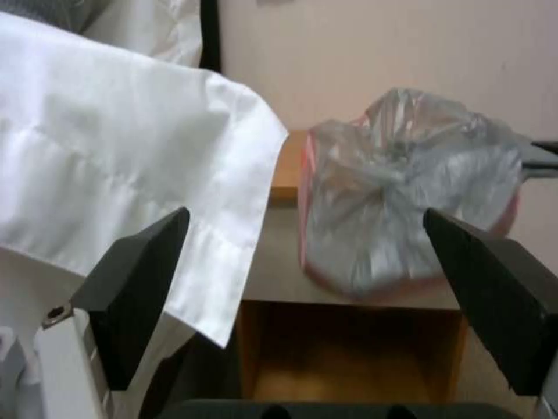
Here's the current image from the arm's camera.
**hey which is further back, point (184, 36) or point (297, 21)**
point (297, 21)

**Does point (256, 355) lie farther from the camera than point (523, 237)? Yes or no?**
no

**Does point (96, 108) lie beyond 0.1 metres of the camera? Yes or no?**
yes

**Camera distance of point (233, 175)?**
0.182 metres

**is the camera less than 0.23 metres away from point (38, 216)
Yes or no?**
yes

